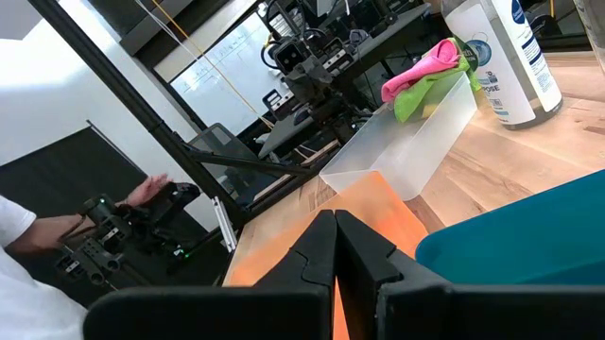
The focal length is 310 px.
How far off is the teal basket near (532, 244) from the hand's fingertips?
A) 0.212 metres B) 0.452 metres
A)

